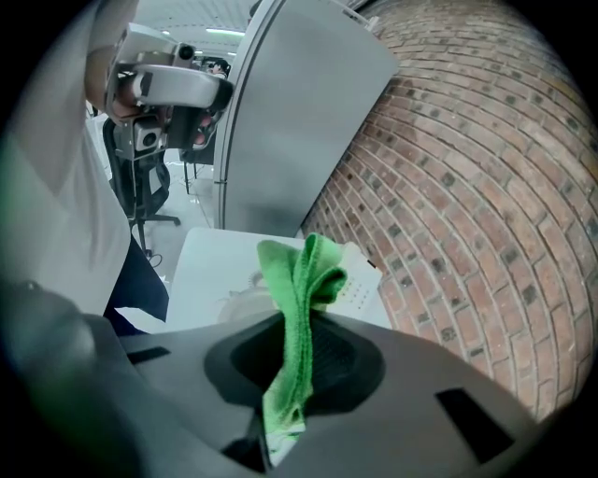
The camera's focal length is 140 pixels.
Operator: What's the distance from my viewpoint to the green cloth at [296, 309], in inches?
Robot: I'd estimate 3.7 in.
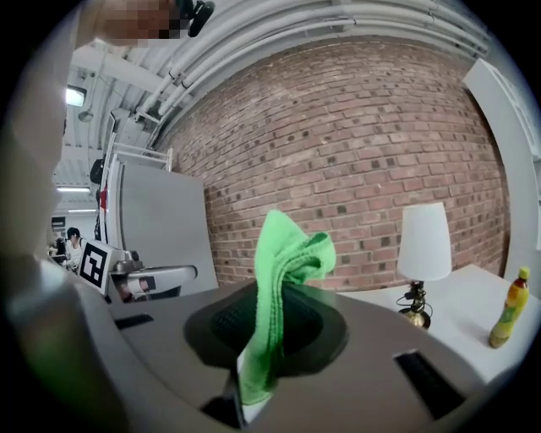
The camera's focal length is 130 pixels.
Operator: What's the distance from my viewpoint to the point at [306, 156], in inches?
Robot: I'd estimate 23.5 in.
